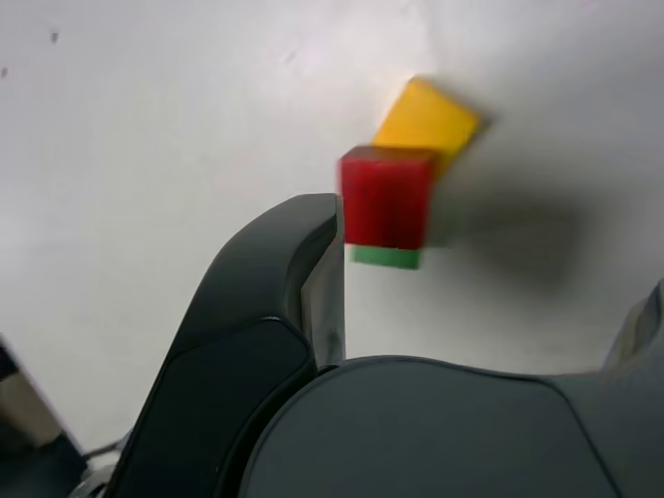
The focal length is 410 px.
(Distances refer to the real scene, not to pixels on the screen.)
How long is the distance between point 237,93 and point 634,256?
0.267 m

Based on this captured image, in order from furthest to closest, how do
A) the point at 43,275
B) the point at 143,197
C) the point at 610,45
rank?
the point at 43,275 > the point at 143,197 > the point at 610,45

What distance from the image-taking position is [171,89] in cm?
27.3

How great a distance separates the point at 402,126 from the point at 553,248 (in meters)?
0.124

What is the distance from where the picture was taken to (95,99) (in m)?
0.291

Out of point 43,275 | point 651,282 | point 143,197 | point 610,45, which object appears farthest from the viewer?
point 43,275

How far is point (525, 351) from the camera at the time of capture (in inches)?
11.25

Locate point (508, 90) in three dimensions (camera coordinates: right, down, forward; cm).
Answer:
(10.0, -8.8, 22.3)

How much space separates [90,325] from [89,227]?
0.340 ft

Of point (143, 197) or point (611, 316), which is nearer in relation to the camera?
point (611, 316)

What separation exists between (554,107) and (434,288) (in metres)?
0.133

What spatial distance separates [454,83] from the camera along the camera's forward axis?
0.750ft

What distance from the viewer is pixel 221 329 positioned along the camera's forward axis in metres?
0.076

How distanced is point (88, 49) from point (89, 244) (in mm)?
154

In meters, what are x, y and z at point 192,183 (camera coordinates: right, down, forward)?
(-0.100, -0.049, 0.296)

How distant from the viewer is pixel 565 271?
256 mm

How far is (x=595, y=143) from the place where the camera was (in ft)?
0.732

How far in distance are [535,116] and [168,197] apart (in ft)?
0.831

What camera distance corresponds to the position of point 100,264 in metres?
0.349

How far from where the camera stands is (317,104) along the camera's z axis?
252 millimetres

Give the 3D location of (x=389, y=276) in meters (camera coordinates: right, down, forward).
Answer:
(0.043, 0.019, 0.288)

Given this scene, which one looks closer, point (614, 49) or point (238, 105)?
point (614, 49)
